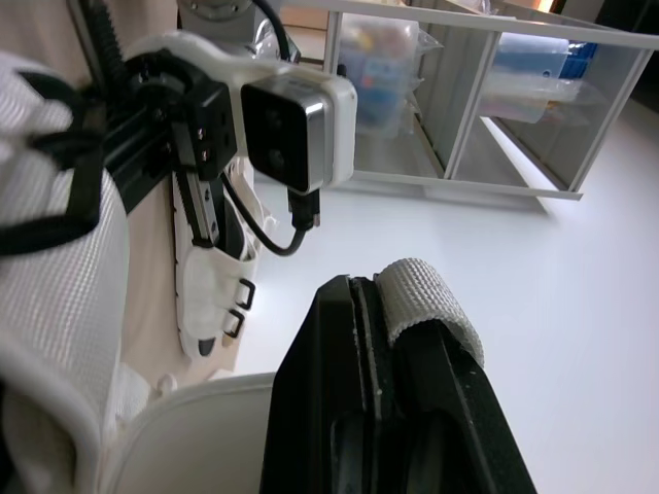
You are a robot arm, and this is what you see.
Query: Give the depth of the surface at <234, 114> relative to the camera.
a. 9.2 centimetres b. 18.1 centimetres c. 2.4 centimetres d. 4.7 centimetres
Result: b
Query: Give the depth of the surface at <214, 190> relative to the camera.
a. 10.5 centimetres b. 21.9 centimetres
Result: b
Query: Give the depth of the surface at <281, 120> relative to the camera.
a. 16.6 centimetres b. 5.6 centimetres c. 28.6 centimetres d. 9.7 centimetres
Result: a
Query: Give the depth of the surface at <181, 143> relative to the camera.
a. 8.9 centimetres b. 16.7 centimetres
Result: b
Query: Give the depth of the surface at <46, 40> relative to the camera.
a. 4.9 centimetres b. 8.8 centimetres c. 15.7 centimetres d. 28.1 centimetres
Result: c
